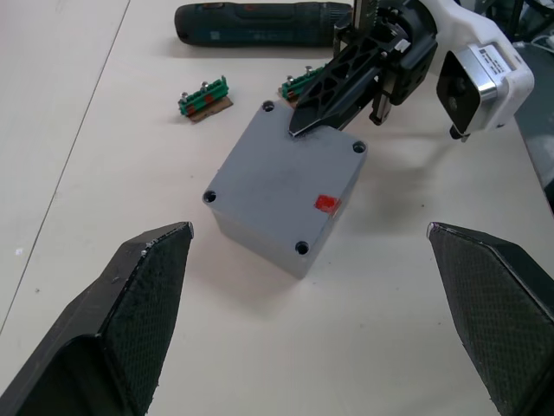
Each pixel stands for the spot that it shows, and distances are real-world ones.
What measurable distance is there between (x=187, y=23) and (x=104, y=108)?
114 millimetres

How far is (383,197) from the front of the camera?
0.266 metres

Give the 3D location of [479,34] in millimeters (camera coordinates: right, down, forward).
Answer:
(116, -99, 192)

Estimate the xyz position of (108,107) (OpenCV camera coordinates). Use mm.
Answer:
(-157, -92, 315)

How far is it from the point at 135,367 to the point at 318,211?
5.38 inches

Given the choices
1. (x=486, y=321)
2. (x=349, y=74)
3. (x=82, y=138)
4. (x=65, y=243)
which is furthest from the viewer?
(x=82, y=138)

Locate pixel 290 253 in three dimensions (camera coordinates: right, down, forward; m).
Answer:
(0.007, 0.026, 0.187)

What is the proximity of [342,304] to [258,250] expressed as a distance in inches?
2.64

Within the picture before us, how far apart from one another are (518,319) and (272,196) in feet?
0.467

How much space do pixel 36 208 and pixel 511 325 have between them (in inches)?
12.24

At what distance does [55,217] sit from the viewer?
0.860ft

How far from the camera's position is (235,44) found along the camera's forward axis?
1.119 feet

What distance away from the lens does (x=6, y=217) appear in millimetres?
263

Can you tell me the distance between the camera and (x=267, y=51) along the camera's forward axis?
1.141ft

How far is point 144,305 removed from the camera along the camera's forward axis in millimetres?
69

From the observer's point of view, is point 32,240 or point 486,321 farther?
point 32,240

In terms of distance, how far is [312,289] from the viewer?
0.763 feet

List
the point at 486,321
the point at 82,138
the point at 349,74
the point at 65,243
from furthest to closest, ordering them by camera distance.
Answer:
the point at 82,138 > the point at 65,243 > the point at 349,74 > the point at 486,321

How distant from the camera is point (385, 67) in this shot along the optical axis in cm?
20.7

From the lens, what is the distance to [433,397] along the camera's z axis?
19.9 cm

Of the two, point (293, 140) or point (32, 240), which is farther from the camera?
point (32, 240)

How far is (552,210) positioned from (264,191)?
0.242 m

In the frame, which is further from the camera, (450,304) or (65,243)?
(65,243)
